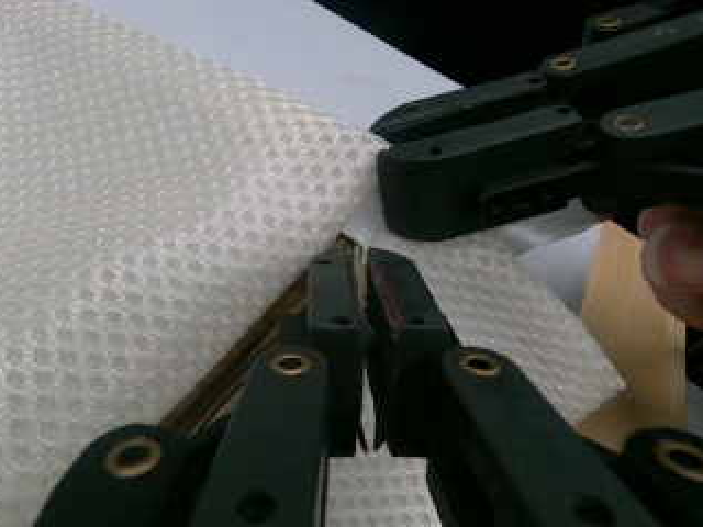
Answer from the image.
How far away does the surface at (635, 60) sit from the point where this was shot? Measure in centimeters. About 12.0 centimeters.
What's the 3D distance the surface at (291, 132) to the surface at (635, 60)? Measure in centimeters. About 8.5 centimeters.
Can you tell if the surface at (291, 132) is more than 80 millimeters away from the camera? Yes.
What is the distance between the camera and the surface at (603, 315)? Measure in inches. About 9.2 inches.
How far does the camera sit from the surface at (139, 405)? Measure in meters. About 0.094 meters.
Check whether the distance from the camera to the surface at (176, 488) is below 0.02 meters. No.
